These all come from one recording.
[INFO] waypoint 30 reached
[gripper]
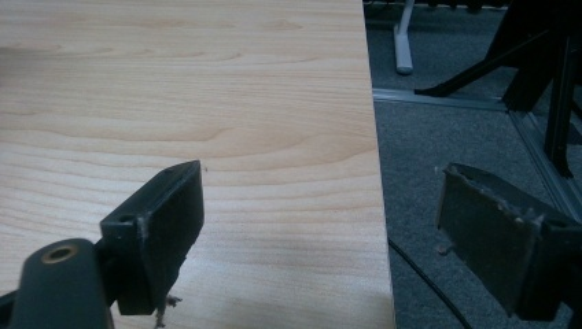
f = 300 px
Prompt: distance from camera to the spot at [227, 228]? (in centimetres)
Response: approximately 14.2 centimeters

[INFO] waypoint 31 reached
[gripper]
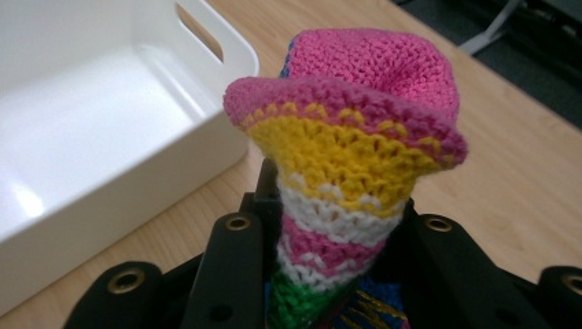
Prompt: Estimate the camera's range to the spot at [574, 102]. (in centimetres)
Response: approximately 149.0 centimeters

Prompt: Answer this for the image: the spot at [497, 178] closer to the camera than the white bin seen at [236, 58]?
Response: no

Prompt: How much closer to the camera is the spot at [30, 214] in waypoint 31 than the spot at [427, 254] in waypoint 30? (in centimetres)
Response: 53.2 centimeters

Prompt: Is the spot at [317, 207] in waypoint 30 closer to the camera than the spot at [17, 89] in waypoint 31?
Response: yes

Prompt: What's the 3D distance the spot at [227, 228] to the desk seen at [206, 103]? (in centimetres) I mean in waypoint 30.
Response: approximately 10.3 centimeters

